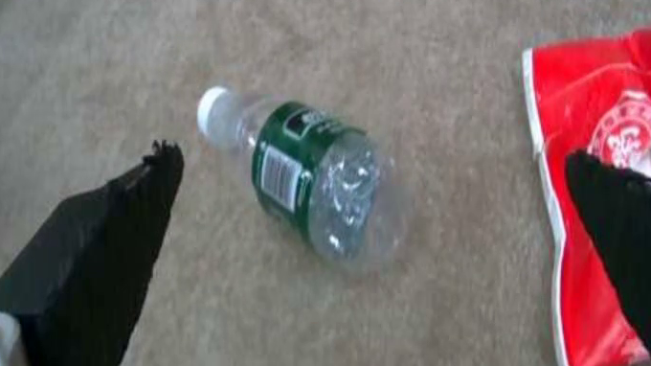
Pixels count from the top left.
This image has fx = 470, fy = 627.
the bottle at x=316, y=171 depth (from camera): 0.256 metres.
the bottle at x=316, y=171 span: 0.170 metres.
